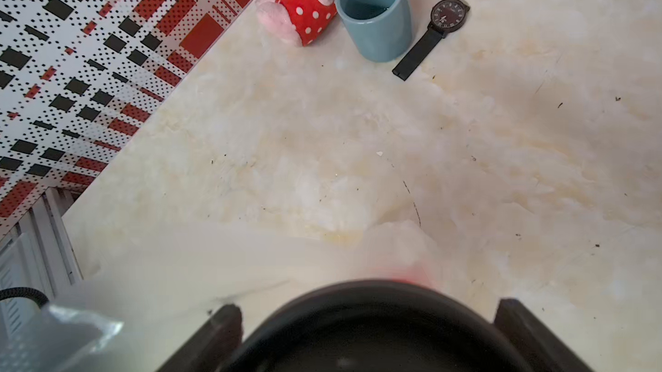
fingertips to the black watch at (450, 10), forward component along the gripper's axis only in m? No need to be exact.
0.33

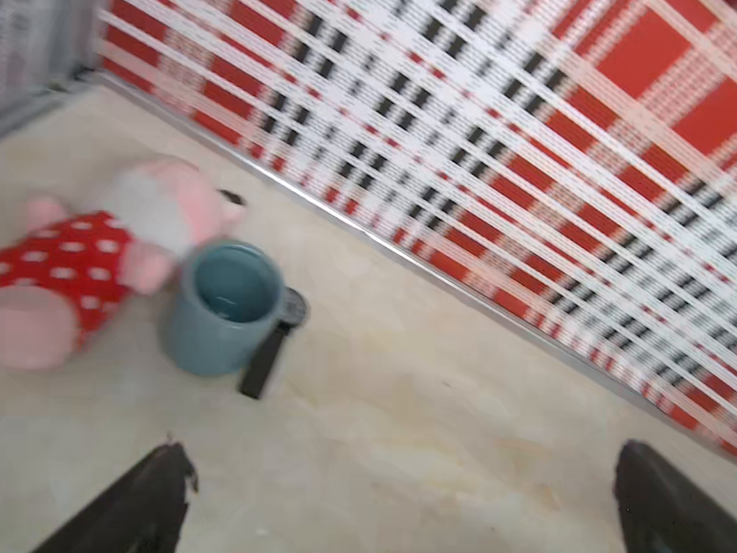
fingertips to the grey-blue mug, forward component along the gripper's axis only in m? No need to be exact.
0.18

